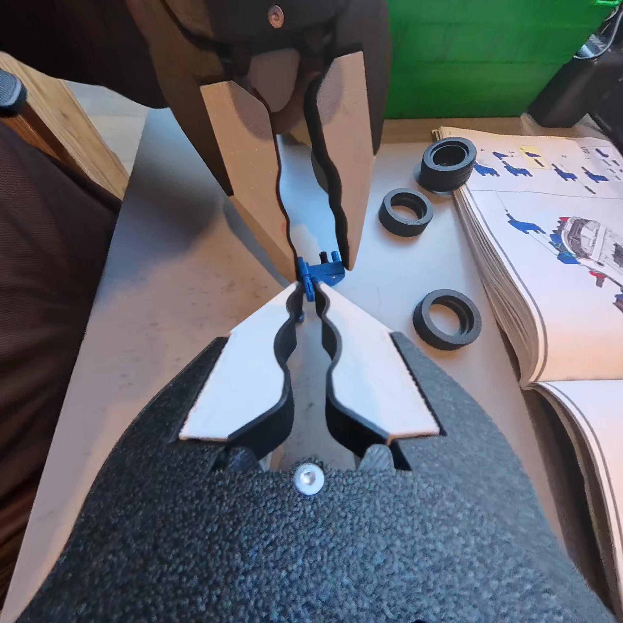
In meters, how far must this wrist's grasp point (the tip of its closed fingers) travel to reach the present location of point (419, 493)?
0.116

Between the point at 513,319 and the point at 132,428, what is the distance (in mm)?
217

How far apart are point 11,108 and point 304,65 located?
409 millimetres

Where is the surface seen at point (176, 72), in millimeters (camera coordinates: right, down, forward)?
(-51, -91, 100)

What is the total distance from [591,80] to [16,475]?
550 millimetres

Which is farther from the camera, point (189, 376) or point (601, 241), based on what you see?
point (601, 241)

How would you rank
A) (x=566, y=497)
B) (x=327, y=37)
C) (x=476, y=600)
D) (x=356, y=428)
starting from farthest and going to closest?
(x=566, y=497), (x=327, y=37), (x=356, y=428), (x=476, y=600)

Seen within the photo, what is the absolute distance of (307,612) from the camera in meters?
0.037

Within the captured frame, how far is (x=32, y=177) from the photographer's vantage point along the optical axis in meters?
0.161

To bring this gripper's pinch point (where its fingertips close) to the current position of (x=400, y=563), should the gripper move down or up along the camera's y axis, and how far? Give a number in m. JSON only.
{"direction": "down", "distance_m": 0.054}

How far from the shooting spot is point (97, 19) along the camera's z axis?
0.166m

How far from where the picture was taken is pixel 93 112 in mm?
1255

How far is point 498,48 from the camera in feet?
0.771

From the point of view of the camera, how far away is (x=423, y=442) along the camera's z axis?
0.206 ft

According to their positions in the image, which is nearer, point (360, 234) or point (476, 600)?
point (476, 600)

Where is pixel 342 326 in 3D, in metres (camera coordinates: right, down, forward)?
(0.012, 0.006, 0.101)

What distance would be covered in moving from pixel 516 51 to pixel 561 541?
1.242 feet

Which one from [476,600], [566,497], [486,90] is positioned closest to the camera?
[476,600]

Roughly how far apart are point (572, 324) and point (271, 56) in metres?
0.224

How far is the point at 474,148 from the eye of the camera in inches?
8.78

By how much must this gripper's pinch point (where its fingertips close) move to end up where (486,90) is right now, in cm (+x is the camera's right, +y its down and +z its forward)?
(18.2, -21.5, 11.8)

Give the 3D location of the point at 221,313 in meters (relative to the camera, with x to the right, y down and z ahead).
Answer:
(-0.064, 0.001, 0.184)

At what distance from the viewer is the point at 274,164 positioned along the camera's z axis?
123 mm

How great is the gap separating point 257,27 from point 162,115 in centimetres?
23.8

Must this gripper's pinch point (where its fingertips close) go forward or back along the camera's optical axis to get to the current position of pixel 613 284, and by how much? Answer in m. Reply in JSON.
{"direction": "forward", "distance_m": 0.029}

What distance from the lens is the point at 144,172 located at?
0.234m

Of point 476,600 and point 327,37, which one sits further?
point 327,37
